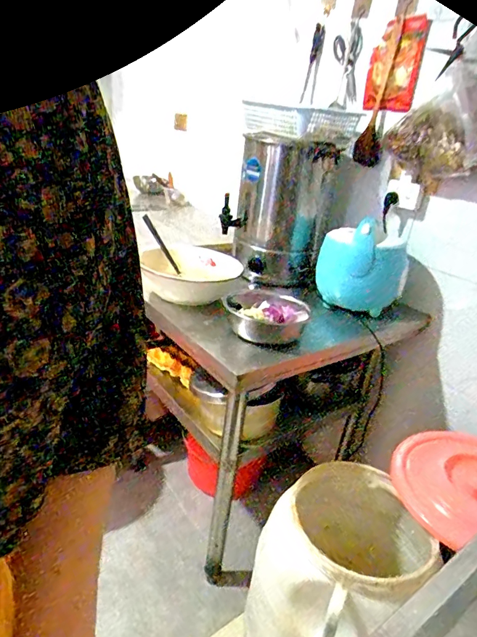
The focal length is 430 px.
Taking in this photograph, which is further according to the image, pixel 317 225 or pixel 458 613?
pixel 317 225

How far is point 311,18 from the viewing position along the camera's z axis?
1282 millimetres

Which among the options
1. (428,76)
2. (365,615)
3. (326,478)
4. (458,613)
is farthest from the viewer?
(326,478)

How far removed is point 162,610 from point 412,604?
77.7cm

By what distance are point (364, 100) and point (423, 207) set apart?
1.127 ft

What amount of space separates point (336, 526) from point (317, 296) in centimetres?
64.7

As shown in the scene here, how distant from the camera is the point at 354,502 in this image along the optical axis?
1.161m

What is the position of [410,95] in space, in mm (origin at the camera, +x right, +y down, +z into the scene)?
(439, -570, 1097)

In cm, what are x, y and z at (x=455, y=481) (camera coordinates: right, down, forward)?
(48.9, 36.6, 96.6)

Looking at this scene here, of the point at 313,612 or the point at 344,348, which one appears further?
the point at 344,348

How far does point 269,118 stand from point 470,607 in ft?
3.597

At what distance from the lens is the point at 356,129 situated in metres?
1.197

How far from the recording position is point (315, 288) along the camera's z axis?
4.090ft

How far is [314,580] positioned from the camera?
0.811m

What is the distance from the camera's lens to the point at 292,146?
46.54 inches

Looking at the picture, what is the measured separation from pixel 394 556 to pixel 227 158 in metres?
1.208

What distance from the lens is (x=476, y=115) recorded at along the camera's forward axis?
906 millimetres

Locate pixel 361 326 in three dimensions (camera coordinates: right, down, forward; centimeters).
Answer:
(33.2, 2.1, 115.7)

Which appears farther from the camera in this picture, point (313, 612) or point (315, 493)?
point (315, 493)

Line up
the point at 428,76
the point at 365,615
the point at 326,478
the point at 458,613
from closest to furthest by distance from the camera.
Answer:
the point at 458,613 → the point at 365,615 → the point at 428,76 → the point at 326,478

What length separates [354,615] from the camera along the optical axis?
0.755m

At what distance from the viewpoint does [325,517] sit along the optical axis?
1226mm

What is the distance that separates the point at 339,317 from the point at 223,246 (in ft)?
1.447
